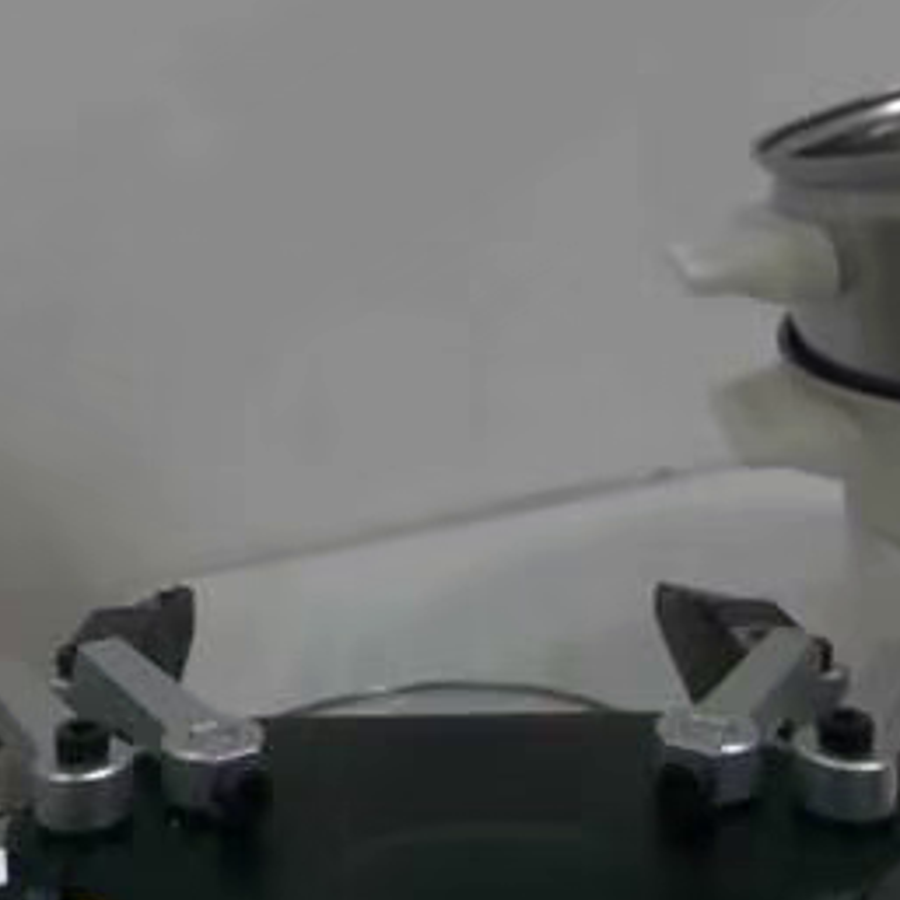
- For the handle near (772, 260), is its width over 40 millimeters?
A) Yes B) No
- A
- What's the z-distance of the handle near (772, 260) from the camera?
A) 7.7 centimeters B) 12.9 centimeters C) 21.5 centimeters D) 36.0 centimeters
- D
